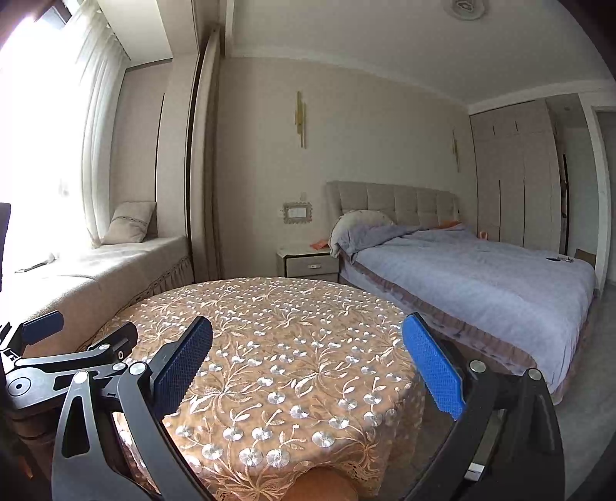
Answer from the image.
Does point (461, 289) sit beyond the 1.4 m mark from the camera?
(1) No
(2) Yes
(1)

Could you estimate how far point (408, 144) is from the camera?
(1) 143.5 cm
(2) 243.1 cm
(2)

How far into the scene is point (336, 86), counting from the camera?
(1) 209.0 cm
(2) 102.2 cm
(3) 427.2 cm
(1)

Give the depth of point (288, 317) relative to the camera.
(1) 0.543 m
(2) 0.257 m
(1)

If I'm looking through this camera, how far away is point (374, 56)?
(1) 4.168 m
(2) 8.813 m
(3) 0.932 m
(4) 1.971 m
(4)

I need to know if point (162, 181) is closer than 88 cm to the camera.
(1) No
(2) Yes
(1)

